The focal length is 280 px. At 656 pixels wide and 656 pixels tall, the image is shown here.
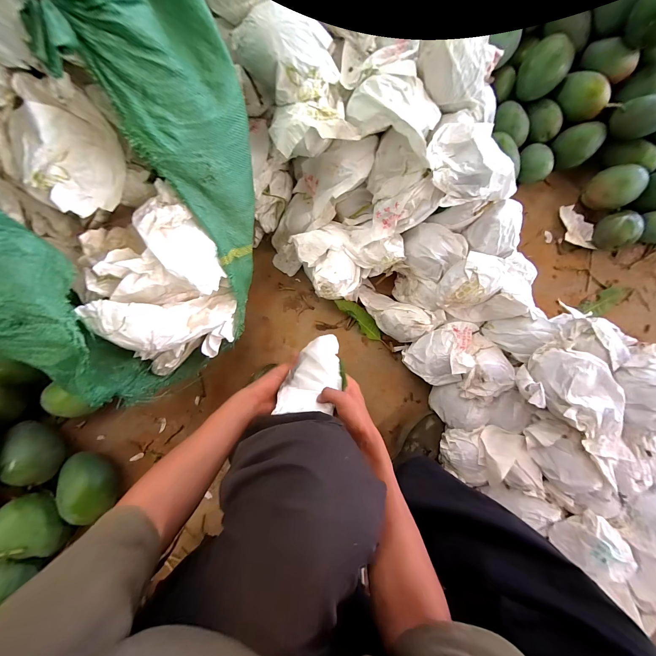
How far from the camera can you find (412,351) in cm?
67.9

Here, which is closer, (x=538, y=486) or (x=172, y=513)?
(x=172, y=513)

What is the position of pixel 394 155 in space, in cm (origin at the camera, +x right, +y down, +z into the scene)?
(13.7, -35.8, 58.0)

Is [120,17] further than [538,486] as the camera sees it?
No

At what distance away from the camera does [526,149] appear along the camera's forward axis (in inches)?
30.72

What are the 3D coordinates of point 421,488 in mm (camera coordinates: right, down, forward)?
(169, 291, 508)

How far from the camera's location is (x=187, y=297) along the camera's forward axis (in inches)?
22.17

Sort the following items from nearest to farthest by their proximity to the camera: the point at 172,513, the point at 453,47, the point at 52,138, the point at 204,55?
the point at 172,513 → the point at 52,138 → the point at 204,55 → the point at 453,47

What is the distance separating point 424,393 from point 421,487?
0.848 feet

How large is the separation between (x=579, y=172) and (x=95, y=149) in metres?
1.221

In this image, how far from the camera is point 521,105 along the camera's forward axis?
73.9 centimetres

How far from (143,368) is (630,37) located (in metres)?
1.354

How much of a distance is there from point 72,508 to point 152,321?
1.465ft

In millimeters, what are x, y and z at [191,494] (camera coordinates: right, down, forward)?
(-176, 214, 362)

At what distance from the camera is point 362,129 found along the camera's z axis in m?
0.536

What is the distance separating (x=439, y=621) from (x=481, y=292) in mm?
528

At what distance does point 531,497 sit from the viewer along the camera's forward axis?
59.7cm

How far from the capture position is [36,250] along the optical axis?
362mm

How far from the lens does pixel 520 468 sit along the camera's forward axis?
0.588 meters

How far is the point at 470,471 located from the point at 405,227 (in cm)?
56.9

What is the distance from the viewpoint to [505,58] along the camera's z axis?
2.345 ft

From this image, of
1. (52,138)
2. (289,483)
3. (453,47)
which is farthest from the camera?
(453,47)

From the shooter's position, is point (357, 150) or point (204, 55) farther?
point (357, 150)
